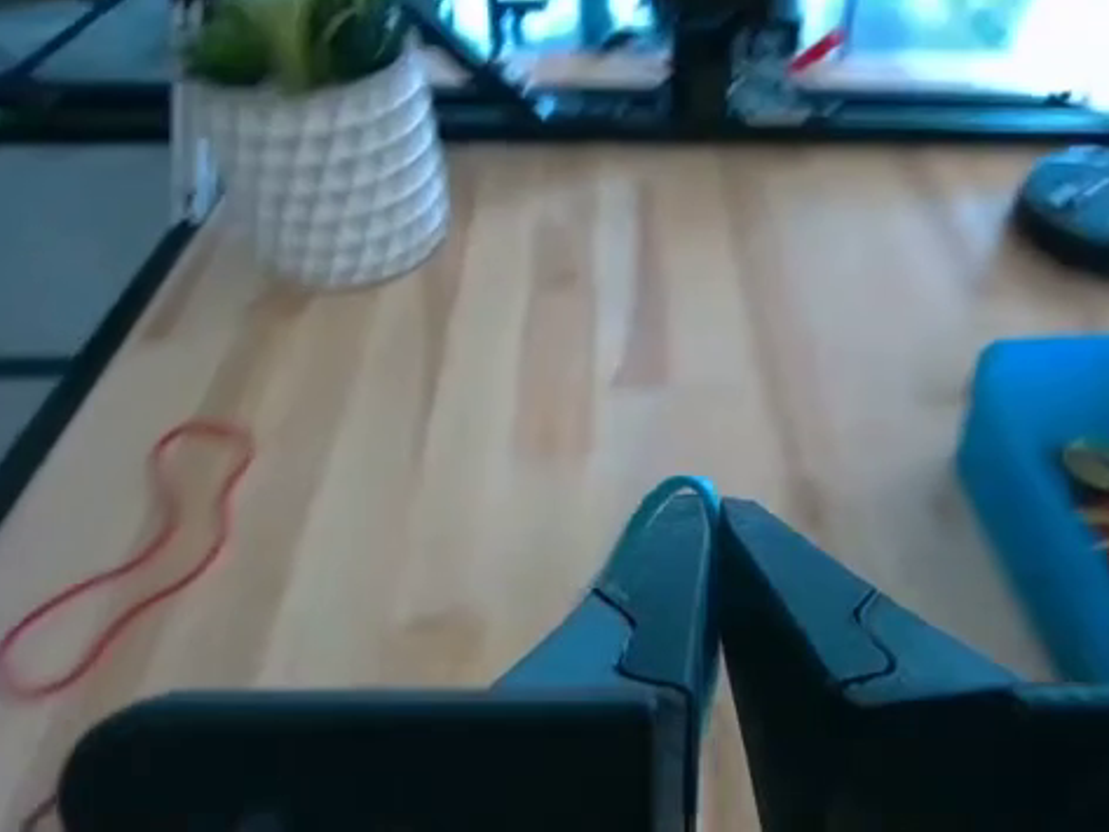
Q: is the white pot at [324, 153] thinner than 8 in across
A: yep
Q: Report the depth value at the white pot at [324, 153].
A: 0.415 m
